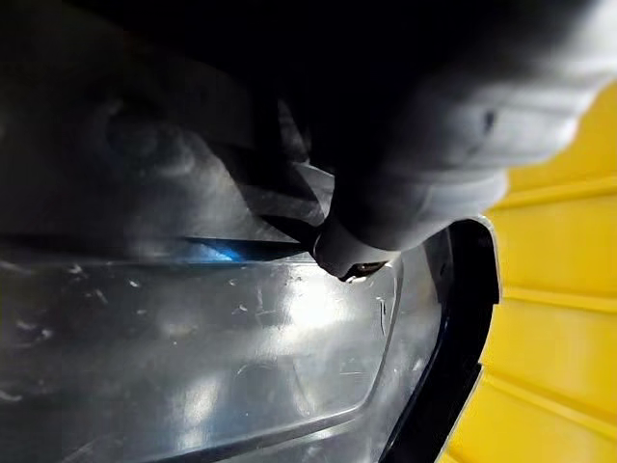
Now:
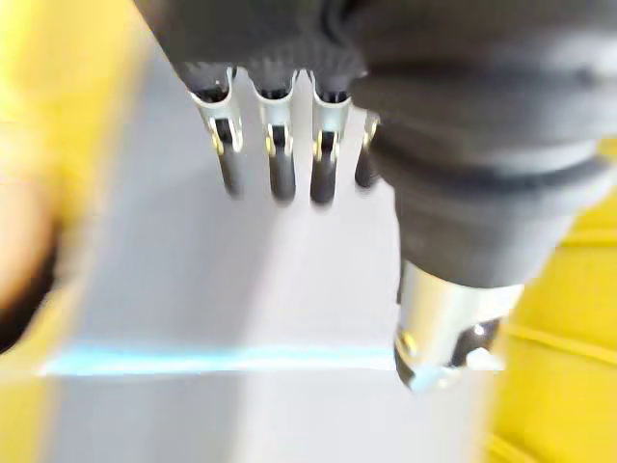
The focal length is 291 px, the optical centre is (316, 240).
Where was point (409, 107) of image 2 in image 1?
on the gripper
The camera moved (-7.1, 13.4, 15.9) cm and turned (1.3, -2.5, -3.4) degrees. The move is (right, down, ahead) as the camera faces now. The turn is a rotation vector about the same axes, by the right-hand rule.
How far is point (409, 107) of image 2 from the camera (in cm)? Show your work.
Match in image 1: it moves with the camera, so can't triangulate
Depth by eye: about 5.2 cm
